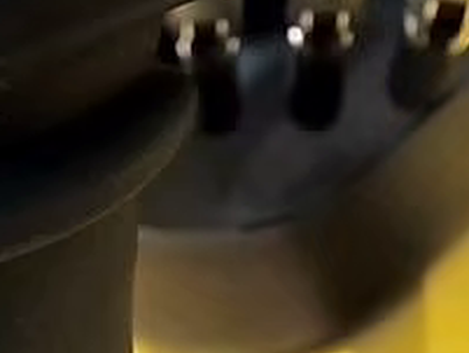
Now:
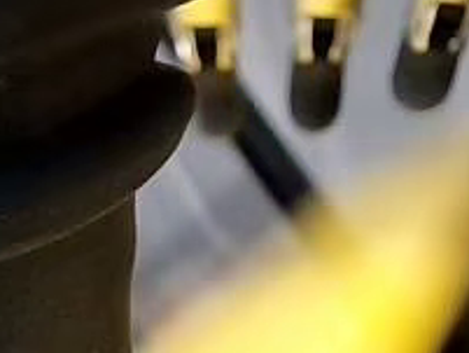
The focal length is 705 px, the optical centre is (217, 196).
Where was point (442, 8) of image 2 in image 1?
on the gripper
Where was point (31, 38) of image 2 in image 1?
on the gripper
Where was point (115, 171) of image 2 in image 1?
on the gripper
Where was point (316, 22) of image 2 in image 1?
on the gripper
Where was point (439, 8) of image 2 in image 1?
on the gripper
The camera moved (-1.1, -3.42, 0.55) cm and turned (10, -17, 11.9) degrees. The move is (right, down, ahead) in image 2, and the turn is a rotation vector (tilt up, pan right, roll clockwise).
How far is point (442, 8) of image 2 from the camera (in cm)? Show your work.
In image 1: it moves with the camera, so can't triangulate
Depth by eye ≈ 14.7 cm
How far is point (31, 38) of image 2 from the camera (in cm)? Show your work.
In image 1: it moves with the camera, so can't triangulate
Depth by eye ≈ 5.2 cm
